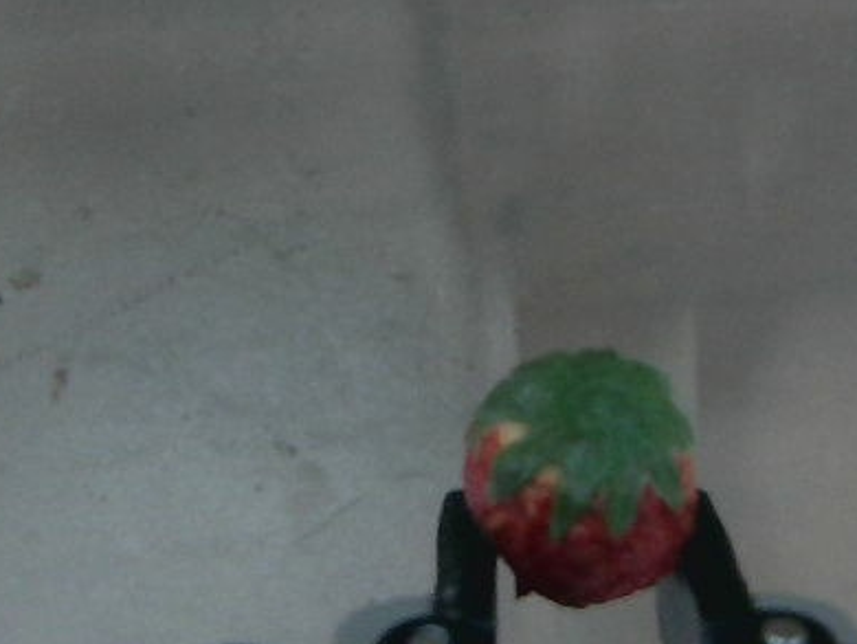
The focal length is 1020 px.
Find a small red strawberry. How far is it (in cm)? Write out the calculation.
Pixel: (576, 480)
Endpoints: (569, 354), (589, 604)
Size in the image = √((589 - 569)² + (604 - 354)²) = 251 px
Real size ≈ 3.4 cm
Distance from the camera = focal length · real size / size in the image = 1020 · 3.4 / 251 = 13.8 cm
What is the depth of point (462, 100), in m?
0.162
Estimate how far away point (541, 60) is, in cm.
16.1
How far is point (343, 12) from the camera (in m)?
0.159
